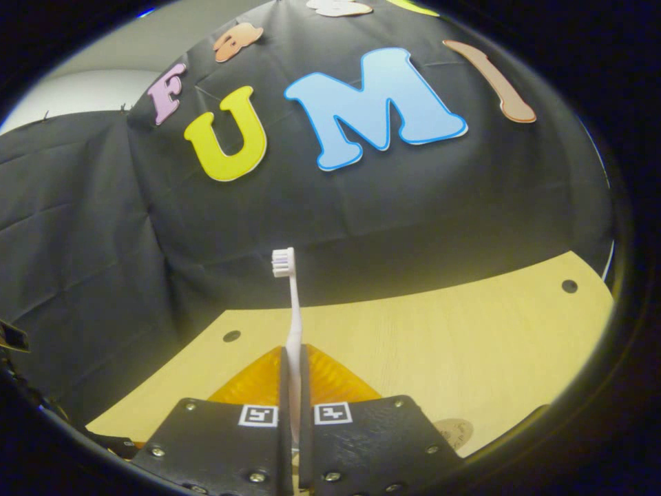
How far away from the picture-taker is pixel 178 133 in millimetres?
549

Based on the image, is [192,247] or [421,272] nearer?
[421,272]

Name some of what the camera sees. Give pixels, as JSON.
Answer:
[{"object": "coaster", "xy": [453, 431]}, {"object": "toothbrush", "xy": [293, 311]}]

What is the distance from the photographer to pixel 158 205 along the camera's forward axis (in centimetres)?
69.9

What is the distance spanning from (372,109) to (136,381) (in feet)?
4.408

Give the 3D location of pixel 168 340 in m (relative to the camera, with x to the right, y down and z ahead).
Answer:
(-0.712, 0.481, 0.713)

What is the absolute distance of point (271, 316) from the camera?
0.558 m

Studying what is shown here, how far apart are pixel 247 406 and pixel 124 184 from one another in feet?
3.626

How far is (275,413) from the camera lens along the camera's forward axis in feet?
0.190

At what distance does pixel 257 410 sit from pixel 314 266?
0.538 meters

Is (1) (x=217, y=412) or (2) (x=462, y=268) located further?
(2) (x=462, y=268)

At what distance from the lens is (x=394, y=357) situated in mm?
324

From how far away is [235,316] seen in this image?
1.973ft

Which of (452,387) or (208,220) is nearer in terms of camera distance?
(452,387)

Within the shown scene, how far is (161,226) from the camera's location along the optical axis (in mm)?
738

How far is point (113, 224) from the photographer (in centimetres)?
57.1

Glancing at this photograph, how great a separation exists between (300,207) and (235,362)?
0.441 m

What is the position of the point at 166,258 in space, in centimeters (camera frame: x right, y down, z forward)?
(-73.7, 5.1, 79.9)
